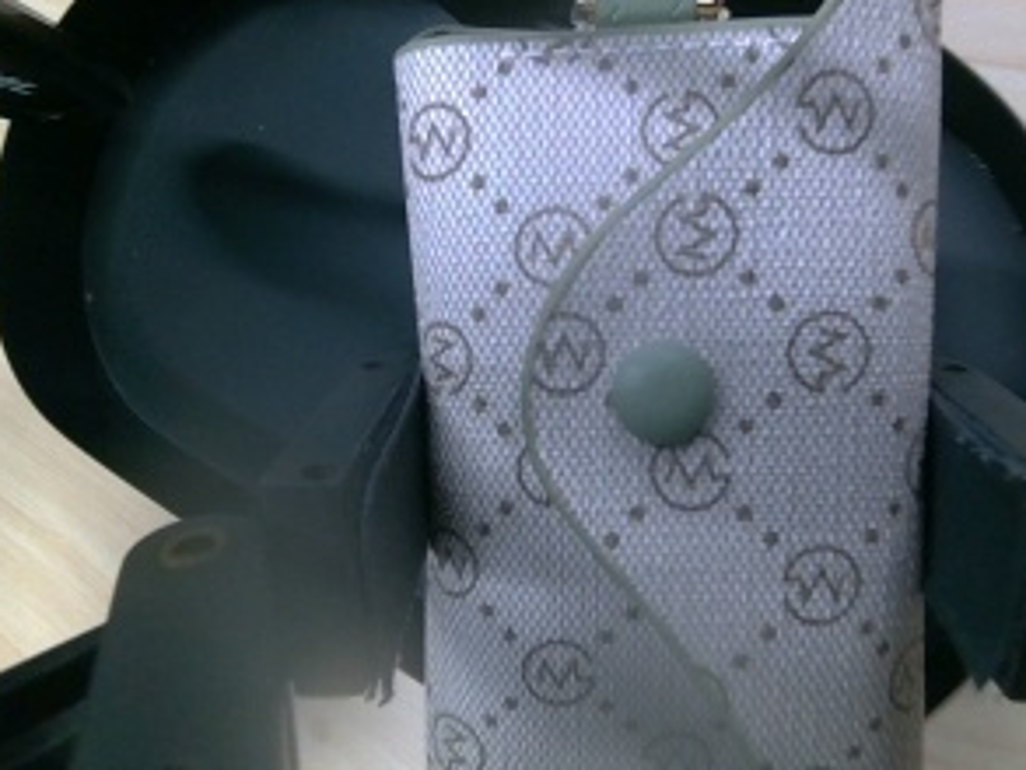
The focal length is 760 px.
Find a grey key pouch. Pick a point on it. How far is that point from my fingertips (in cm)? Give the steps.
Where the fingertips would meet: at (647, 393), depth ≈ 11.2 cm
Grey key pouch: at (670, 365), depth ≈ 7.8 cm
Ahead = object depth − fingertip depth = 7.8 − 11.2 = -3.4 cm
Right of the fingertips ≈ 0.0 cm
Down from the fingertips ≈ -0.5 cm
Total distance = √(ahead² + right² + down²) = √((-3.4)² + 0.0² + (-0.5)²) = 3.4 cm
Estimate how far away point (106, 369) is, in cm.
24.3
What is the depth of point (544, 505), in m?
0.083
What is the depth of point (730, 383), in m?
0.079
